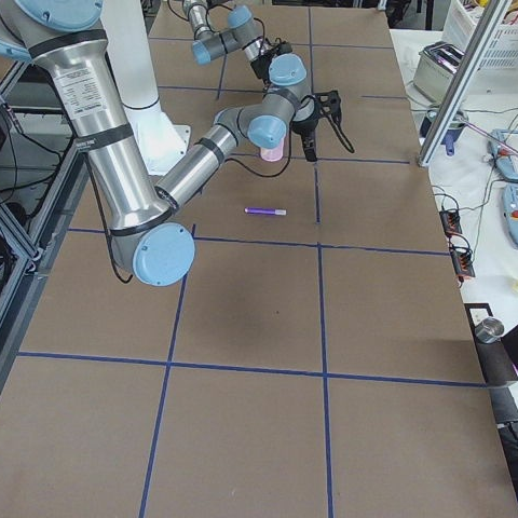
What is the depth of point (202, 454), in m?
0.904
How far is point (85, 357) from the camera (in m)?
1.032
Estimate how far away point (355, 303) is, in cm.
112.3
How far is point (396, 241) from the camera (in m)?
1.253
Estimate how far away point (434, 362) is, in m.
1.028
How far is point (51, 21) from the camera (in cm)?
52.8
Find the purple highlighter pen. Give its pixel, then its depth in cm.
(256, 210), 131.4 cm
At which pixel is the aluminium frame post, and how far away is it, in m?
(496, 16), 1.014 m
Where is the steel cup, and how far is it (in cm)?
(488, 330), 108.4 cm
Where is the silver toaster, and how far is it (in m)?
(436, 65), 1.739 m
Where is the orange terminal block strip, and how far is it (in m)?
(462, 259), 1.289 m
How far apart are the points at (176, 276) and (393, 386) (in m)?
0.630
